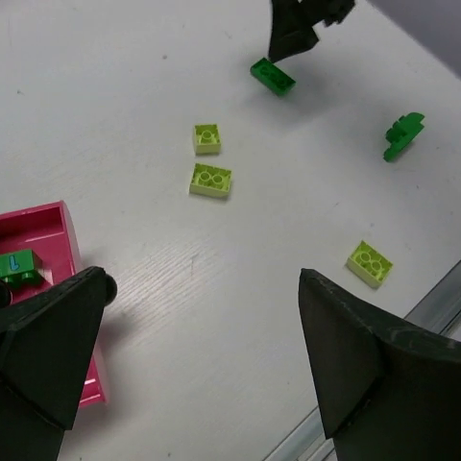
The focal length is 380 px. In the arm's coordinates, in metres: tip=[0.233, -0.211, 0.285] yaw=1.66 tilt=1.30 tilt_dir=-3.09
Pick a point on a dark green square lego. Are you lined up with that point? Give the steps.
Dark green square lego: at (16, 268)
Going straight down, the gripper lands at: (169, 353)
Offset right in the picture ≈ -0.133 m
Offset up in the picture ≈ 0.052 m
Picture right, in the arm's axes = (cos(yaw), sin(yaw)) = (cos(1.66), sin(1.66)) = (-0.089, 0.996)
Picture up, in the arm's axes = (-sin(yaw), cos(yaw)) = (-0.996, -0.089)
Move = offset right · picture right + offset up · picture up = -0.133 · (-0.089, 0.996) + 0.052 · (-0.996, -0.089) = (-0.040, -0.137) m
New position = tip + move = (0.233, -0.211) + (-0.040, -0.137) = (0.193, -0.348) m
Distance to move = √((-0.040)² + (-0.137)²) = 0.143 m
Lined up (within 0.02 m)? 0.143 ≥ 0.02, so no
